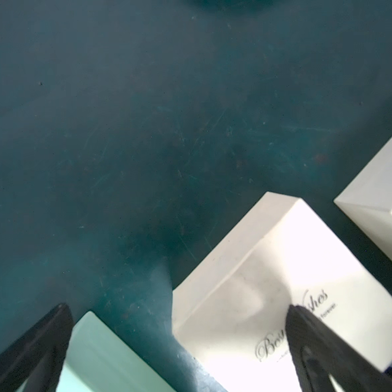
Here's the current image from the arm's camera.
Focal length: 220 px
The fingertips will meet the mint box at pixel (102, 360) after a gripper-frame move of 3.9 centimetres to the left, 3.0 centimetres down and 0.2 centimetres forward.
